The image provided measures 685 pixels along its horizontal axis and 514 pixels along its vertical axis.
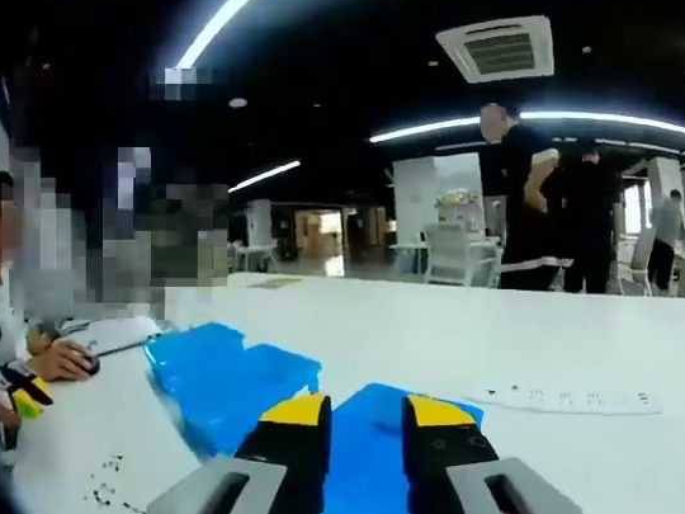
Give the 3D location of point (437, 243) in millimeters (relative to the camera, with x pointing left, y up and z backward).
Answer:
(-807, 125, -2193)

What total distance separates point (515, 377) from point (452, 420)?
0.31 m

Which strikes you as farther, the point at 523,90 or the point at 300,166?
the point at 300,166

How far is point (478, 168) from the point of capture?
3.43 m

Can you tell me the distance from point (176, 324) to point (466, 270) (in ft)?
6.60

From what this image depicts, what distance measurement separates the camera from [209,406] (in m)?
0.21

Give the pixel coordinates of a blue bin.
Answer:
[378,472]

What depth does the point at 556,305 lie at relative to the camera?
0.52 meters

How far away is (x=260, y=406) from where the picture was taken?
23.3cm

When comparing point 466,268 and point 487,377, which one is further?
point 466,268

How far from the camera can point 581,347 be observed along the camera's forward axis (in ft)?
0.99

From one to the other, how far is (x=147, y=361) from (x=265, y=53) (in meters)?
2.55

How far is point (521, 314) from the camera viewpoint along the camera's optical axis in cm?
51.4

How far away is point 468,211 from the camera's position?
3.49 m

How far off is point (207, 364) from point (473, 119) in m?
3.84

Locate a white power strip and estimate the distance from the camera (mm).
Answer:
(568, 399), 201 mm

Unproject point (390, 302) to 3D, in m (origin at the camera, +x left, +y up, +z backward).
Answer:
(-0.133, -0.128, -0.736)

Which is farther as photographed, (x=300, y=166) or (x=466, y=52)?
(x=300, y=166)

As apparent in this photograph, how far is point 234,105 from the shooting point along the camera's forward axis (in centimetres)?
269.9
